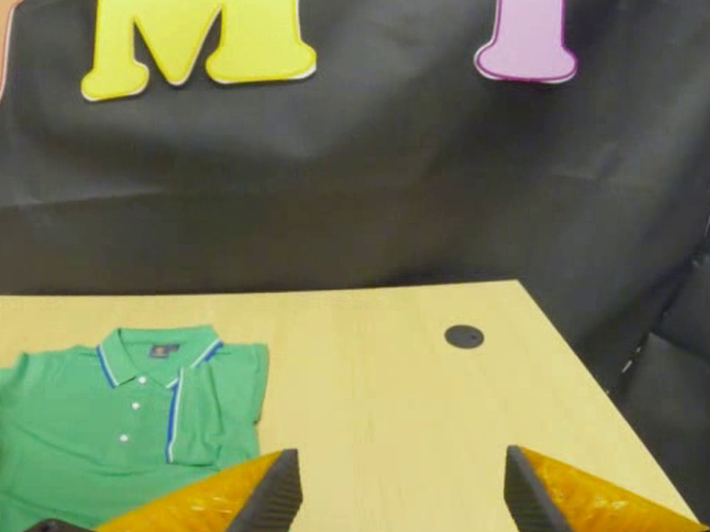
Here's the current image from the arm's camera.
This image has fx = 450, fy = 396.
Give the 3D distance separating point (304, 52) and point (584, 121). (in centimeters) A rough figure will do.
42
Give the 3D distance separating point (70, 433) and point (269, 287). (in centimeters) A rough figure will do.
40
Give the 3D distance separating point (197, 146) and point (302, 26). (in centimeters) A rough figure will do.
23
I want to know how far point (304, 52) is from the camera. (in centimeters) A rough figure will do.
52
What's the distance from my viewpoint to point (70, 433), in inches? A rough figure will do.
15
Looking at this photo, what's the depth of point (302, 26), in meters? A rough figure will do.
0.50
